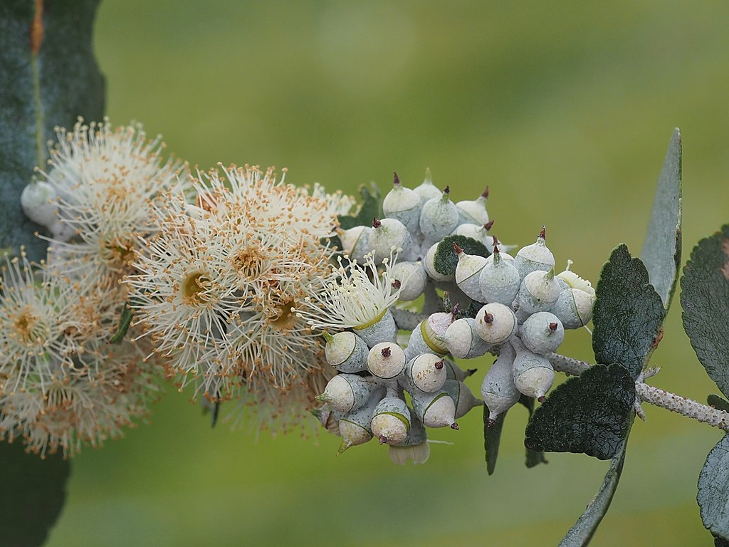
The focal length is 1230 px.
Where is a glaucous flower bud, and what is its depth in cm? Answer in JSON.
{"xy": [402, 206], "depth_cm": 17.5}
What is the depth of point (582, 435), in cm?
15.9
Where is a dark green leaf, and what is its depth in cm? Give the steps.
Location: (665, 226)
Endpoints: (663, 305), (676, 127)
Size in pixels = sqrt((676 - 663)^2 + (305 - 127)^2) = 178 px
Real size ≈ 2.6 cm
Distance = focal length * real size / size in pixels = 1230 * 2.6 / 178 = 18.0 cm
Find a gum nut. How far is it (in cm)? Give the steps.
Location: (500, 384)
Endpoints: (492, 424), (507, 343)
Size in pixels = sqrt((507 - 492)^2 + (424 - 343)^2) = 82 px
Real size ≈ 1.1 cm
Distance = focal length * real size / size in pixels = 1230 * 1.1 / 82 = 16.5 cm
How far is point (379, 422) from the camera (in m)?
0.164
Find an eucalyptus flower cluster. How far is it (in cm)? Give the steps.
Location: (443, 330)
Endpoints: (315, 411), (545, 244)
Size in pixels = sqrt((545 - 315)^2 + (411 - 244)^2) = 284 px
Real size ≈ 3.8 cm
Distance = focal length * real size / size in pixels = 1230 * 3.8 / 284 = 16.5 cm
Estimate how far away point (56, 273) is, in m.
0.196
